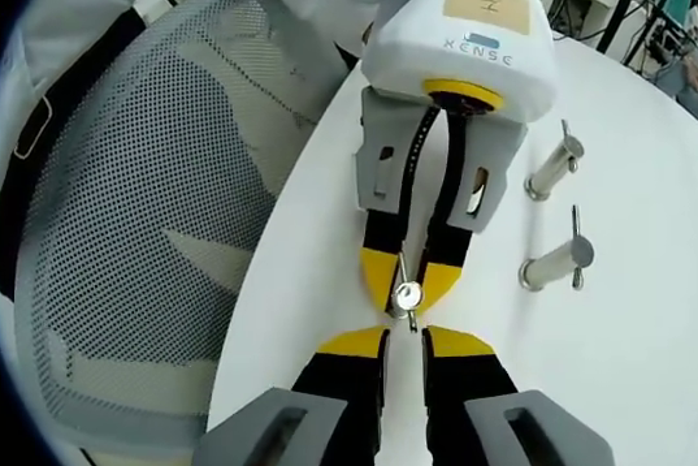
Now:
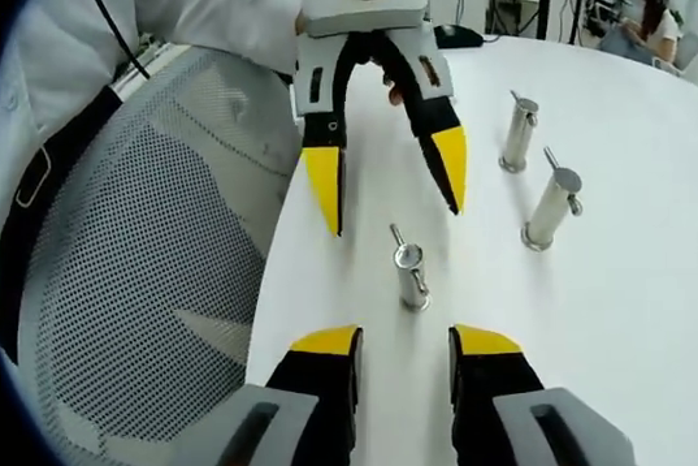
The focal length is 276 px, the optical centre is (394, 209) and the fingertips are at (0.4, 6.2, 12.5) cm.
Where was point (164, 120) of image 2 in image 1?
[187, 48]
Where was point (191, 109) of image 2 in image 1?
[219, 42]
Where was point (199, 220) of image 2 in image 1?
[209, 152]
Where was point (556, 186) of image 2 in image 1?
[568, 254]
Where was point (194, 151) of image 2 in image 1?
[215, 79]
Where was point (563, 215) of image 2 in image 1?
[563, 276]
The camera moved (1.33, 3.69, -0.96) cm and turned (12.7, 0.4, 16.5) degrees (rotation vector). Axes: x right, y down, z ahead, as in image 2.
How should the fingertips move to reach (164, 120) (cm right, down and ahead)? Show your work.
Match in image 1: (187, 48)
Lens distortion: large, but it has little effect on this depth
Without the rotation = (187, 48) rotated by (-12.7, -0.4, -16.5) degrees = (173, 179)
Parallax in y = 179 - 120 = 59 px
Pixels from centre = 179 - 209 = -30 px
Depth = (focal length × move down - pixels from centre × move ahead) / parallax = (276 × 3.69 - (-30) × (-0.96)) / 59 = (1018.44 - 28.8) / 59 = 989.64 / 59 = 16.8 cm
Right of the camera ≈ -20.0 cm
Down from the camera ≈ -7.7 cm
Offset = (right, down, depth) - fingertips = (-20.0, -7.7, 16.8) - (0.4, 6.2, 12.5) = (-20.4, -13.9, 4.3) cm
Between the fingers? no
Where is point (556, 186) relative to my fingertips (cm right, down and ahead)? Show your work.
Match in image 1: (568, 254)
Lens distortion: large, but it has little effect on this depth
Without the rotation = (568, 254) rotated by (-12.7, -0.4, -16.5) degrees = (587, 264)
Parallax in y = 264 - 186 = 78 px
Pixels from centre = 264 - 209 = 55 px
Depth = (focal length × move down - pixels from centre × move ahead) / parallax = (276 × 3.69 - 55 × (-0.96)) / 78 = (1018.44 - (-52.8)) / 78 = 1071.24 / 78 = 13.7 cm
Right of the camera ≈ 9.2 cm
Down from the camera ≈ -1.3 cm
Offset = (right, down, depth) - fingertips = (9.2, -1.3, 13.7) - (0.4, 6.2, 12.5) = (8.8, -7.5, 1.2) cm
Between the fingers? no
